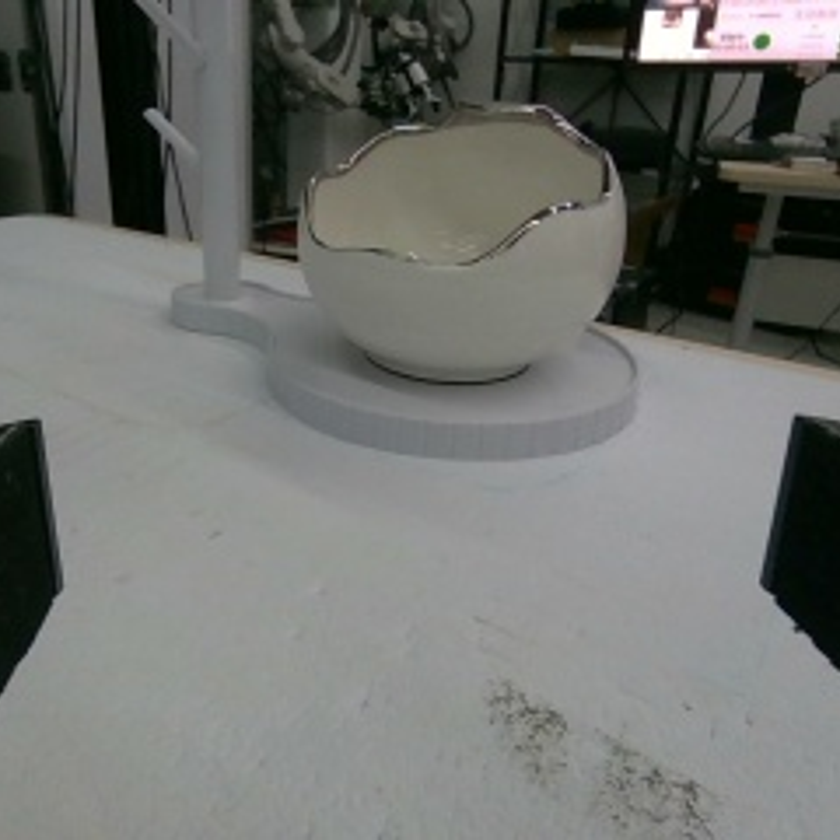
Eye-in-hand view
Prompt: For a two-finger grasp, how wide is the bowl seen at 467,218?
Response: It's about 11.9 centimeters across.

